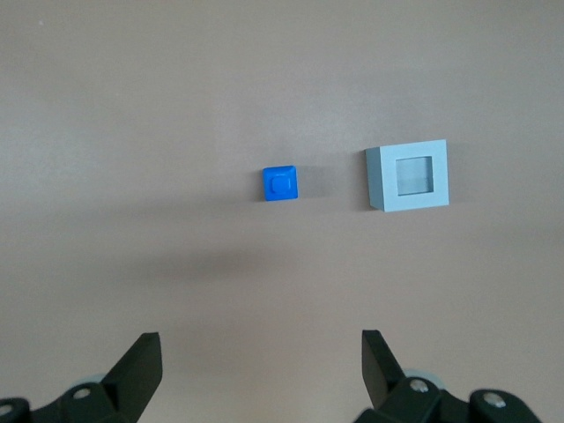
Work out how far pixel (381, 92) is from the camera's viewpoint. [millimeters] 523 millimetres
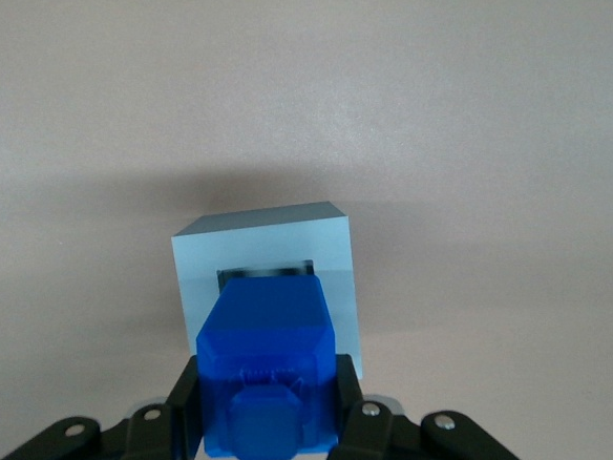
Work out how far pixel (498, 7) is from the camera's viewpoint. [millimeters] 273 millimetres
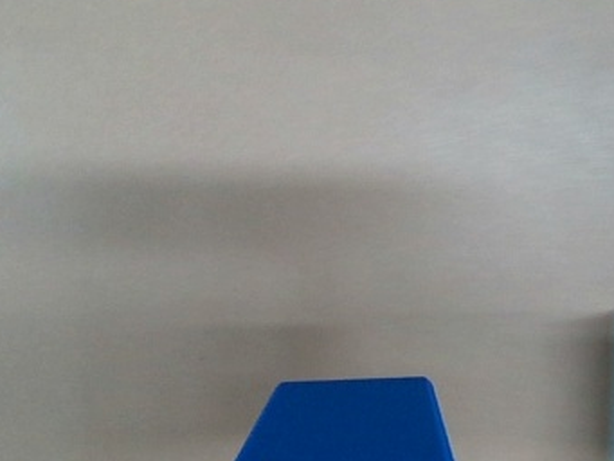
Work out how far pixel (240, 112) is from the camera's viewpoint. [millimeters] 305 millimetres
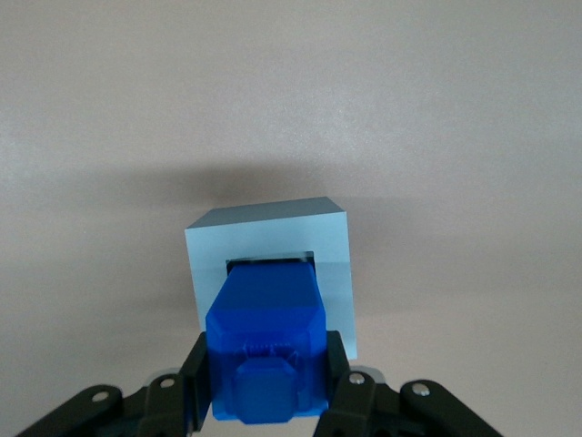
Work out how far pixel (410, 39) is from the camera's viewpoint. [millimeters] 259 millimetres
